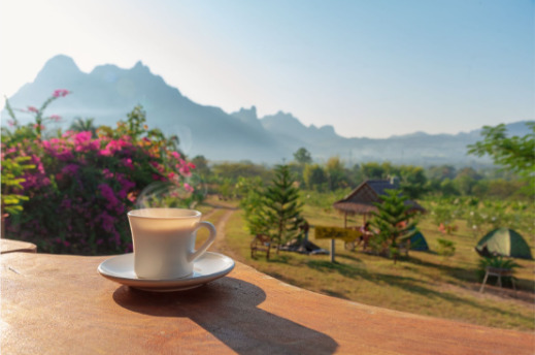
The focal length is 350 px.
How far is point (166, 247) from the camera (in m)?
0.820
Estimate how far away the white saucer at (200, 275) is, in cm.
85.3
